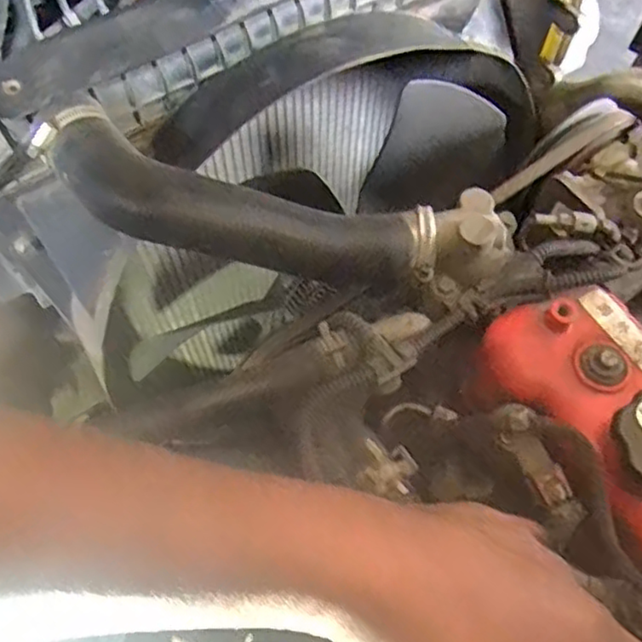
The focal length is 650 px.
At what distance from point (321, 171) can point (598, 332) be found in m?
0.266

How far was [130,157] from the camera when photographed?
1.391 ft

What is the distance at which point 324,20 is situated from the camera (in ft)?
1.662

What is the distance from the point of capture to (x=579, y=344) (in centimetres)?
38.6

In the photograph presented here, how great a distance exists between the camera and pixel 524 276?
1.339 ft

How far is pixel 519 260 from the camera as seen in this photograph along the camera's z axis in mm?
412

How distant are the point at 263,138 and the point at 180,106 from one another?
0.235ft

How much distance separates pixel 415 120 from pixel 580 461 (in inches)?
13.27

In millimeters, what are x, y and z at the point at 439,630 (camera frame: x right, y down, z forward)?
(39, 103, 216)

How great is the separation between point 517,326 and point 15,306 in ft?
1.558

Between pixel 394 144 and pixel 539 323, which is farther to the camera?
pixel 394 144

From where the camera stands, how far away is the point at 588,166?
0.528 meters

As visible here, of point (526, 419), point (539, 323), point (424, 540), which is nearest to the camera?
point (424, 540)

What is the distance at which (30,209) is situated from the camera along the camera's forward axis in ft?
1.544

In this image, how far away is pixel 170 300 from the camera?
69.9 centimetres

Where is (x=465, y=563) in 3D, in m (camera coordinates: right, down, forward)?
(0.051, 0.085, 0.228)

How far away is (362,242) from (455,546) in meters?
0.214

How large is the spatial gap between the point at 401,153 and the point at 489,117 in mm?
83

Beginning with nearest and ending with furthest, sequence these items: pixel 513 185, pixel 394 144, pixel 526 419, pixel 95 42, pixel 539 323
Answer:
pixel 526 419 < pixel 539 323 < pixel 95 42 < pixel 513 185 < pixel 394 144

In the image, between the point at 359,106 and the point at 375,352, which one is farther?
the point at 359,106

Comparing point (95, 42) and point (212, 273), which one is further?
point (212, 273)

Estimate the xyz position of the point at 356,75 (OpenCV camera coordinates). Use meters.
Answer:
(0.027, -0.188, 0.499)

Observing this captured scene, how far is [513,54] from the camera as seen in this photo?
1.982ft
